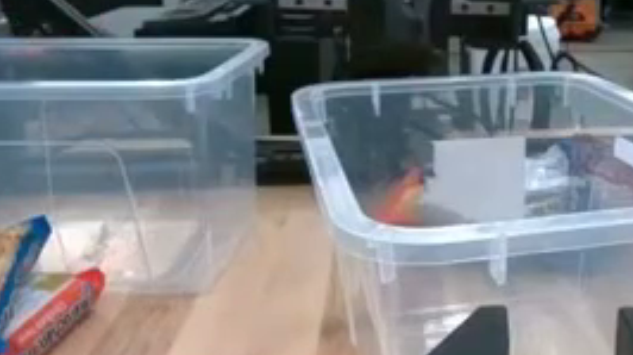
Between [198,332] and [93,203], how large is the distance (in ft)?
0.360

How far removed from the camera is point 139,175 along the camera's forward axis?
20.95 inches

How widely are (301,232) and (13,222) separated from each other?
0.209m

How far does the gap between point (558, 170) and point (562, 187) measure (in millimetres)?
11

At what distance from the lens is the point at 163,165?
0.528m

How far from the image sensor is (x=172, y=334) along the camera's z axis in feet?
1.672

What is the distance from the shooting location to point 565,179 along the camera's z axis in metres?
0.456

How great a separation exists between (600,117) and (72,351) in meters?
0.342

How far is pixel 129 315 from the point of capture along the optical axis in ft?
1.773

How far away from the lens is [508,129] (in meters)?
0.469

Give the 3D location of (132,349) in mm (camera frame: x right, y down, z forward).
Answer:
(-107, 104, 498)

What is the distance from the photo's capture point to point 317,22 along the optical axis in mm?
576

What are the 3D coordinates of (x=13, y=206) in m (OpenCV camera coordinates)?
(-0.187, 0.019, 0.549)

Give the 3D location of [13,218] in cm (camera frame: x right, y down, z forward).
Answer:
(-18.9, 2.7, 55.3)

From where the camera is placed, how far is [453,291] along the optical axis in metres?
0.252

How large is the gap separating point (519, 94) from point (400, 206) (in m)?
0.100

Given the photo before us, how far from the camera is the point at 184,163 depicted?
1.729 feet

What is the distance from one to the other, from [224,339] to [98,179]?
0.131 metres
